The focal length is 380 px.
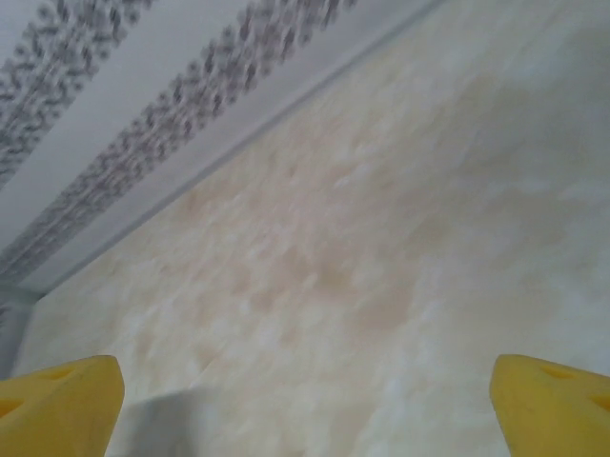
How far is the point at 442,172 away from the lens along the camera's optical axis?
0.28 metres

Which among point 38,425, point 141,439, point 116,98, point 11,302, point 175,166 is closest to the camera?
point 38,425

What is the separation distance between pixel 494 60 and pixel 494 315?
19.7 centimetres

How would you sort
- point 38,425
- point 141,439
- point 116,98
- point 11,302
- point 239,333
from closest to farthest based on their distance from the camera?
1. point 38,425
2. point 239,333
3. point 141,439
4. point 116,98
5. point 11,302

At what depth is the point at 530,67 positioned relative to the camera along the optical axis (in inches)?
10.39

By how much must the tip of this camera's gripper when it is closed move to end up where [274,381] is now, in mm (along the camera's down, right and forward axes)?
(85, -26, 210)

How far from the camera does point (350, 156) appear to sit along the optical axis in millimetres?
348

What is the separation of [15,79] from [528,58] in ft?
1.69

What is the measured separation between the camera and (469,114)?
0.28m

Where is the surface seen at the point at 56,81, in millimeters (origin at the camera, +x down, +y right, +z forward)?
(-173, -285, 425)

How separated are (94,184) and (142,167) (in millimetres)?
89

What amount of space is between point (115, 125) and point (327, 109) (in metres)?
0.28

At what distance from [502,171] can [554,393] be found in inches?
8.17

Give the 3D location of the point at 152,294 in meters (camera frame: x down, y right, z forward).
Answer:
(0.081, -0.200, 0.489)

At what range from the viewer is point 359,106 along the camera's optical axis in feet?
1.20

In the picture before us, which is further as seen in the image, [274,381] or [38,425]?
[274,381]

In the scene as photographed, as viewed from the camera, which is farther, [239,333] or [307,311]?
[239,333]

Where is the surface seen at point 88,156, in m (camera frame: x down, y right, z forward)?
(-0.107, -0.305, 0.523)

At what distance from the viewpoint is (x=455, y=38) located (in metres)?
0.32

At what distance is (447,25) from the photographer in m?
0.33

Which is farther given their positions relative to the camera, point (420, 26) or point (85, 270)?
point (85, 270)

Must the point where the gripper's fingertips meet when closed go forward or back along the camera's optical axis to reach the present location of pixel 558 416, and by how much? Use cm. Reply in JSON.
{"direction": "back", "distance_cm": 2.3}

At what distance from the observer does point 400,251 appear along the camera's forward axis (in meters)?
0.27

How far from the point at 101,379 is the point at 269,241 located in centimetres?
29.1

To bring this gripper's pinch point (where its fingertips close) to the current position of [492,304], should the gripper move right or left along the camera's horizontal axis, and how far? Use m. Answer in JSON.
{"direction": "right", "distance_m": 0.110}

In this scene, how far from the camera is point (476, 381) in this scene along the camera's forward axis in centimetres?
21.0

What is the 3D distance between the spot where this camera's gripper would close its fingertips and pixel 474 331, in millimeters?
163
